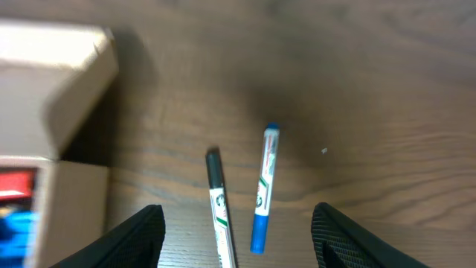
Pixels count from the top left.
For alignment with the pen at 225,250, how much vertical motion in the tool frame does the gripper need? Don't use digits.
=> Down: thirteen centimetres.
if the hand moves 21 centimetres straight ahead, does it still fall short of the pen at 225,250
=> No.
How far are the tips of the gripper jaws from the blue-capped marker at 271,132? Don't use digits.
=> Eighteen centimetres.
Left or right of the claw is the pen at 225,250?
=> Left.
